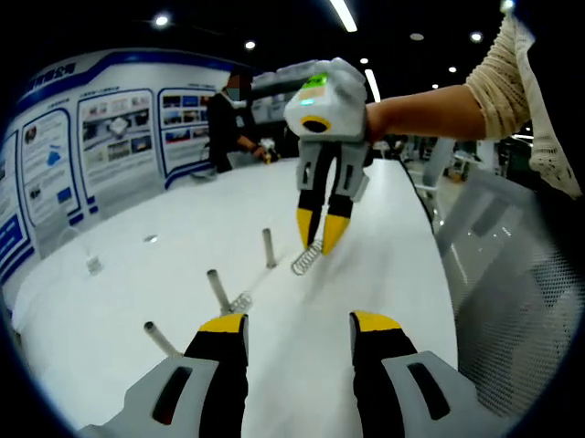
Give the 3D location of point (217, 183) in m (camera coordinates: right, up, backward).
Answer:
(-0.397, 0.202, -0.914)

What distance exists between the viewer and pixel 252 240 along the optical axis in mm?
352

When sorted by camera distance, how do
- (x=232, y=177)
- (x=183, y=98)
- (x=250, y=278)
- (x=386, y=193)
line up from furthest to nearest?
(x=183, y=98)
(x=232, y=177)
(x=386, y=193)
(x=250, y=278)

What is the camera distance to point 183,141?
76.39 inches

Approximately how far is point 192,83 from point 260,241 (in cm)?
266.8

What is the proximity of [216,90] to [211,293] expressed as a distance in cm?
296.8

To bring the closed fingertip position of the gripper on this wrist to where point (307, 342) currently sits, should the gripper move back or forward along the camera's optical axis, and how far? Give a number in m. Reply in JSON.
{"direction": "forward", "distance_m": 0.044}

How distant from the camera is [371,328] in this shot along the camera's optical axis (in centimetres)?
8.2

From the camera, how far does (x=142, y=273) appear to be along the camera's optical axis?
25.7 centimetres

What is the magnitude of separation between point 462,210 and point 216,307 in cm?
41.8

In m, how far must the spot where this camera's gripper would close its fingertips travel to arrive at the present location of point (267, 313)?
0.097

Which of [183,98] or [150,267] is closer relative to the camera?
[150,267]

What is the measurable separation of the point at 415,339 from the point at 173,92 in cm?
272.9

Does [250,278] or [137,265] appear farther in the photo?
[137,265]

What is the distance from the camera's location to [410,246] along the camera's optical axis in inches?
11.38

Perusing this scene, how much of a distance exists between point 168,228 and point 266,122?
2640mm

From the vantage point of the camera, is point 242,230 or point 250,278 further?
point 242,230

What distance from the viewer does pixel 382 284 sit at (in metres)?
0.221

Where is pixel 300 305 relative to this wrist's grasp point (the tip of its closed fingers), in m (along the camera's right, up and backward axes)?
(0.002, -0.034, -0.090)

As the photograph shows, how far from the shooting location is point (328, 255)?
0.964 ft

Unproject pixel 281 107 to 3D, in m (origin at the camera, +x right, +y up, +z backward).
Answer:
(-0.191, 1.667, -2.412)

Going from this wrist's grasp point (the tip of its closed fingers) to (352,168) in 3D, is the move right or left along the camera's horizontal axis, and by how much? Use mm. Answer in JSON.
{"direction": "right", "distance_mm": 56}

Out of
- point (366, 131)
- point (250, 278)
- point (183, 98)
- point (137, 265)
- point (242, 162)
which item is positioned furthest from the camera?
point (183, 98)

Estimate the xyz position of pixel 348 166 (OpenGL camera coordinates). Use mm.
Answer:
(56, 60, -192)

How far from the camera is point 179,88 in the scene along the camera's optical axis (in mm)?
1633

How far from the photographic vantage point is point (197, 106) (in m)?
1.974

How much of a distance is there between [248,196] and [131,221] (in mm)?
466
